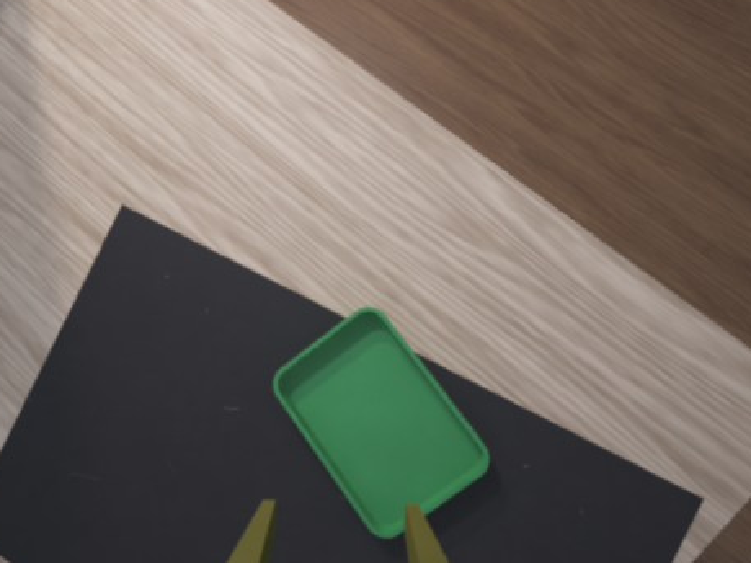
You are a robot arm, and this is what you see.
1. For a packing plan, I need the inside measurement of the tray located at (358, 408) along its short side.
4.5 in
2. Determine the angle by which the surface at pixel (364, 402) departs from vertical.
90 degrees
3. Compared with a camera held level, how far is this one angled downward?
84 degrees
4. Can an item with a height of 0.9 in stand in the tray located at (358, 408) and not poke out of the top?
Nope
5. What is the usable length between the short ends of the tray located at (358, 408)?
6.5 in
